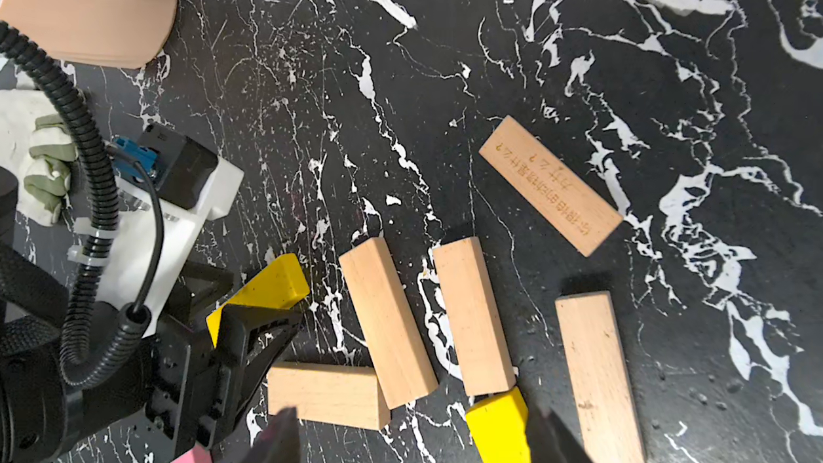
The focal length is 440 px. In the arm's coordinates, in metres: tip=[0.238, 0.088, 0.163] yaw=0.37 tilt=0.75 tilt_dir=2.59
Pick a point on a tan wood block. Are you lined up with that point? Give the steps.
Tan wood block: at (564, 199)
Going straight down, the gripper lands at: (559, 320)
Gap right in the picture: about 0.004 m
Gap up in the picture: about 0.055 m
Picture right, in the arm's axes = (cos(yaw), sin(yaw)) = (cos(0.37), sin(0.37)) = (0.932, 0.362)
Picture up, in the arm's axes = (-sin(yaw), cos(yaw)) = (-0.362, 0.932)
Move = gap right * picture right + gap up * picture up = 0.004 * (0.932, 0.362) + 0.055 * (-0.362, 0.932) = (-0.016, 0.053) m
Target = tip + move = (0.238, 0.088) + (-0.016, 0.053) = (0.222, 0.141) m
Length of the move = sqrt((-0.016)^2 + 0.053^2) = 0.055 m
Lined up (within 0.02 m)? 0.055 >= 0.02, so no
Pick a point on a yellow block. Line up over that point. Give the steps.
Yellow block: at (495, 417)
Going straight down, the gripper lands at: (559, 320)
Gap right in the picture: about -0.033 m
Gap up in the picture: about -0.048 m
Picture right, in the arm's axes = (cos(yaw), sin(yaw)) = (cos(0.37), sin(0.37)) = (0.932, 0.362)
Picture up, in the arm's axes = (-sin(yaw), cos(yaw)) = (-0.362, 0.932)
Move = gap right * picture right + gap up * picture up = -0.033 * (0.932, 0.362) + (-0.048) * (-0.362, 0.932) = (-0.013, -0.057) m
Target = tip + move = (0.238, 0.088) + (-0.013, -0.057) = (0.225, 0.031) m
Length of the move = sqrt((-0.013)^2 + (-0.057)^2) = 0.058 m
Lined up already (within 0.02 m)? 0.058 >= 0.02, so no
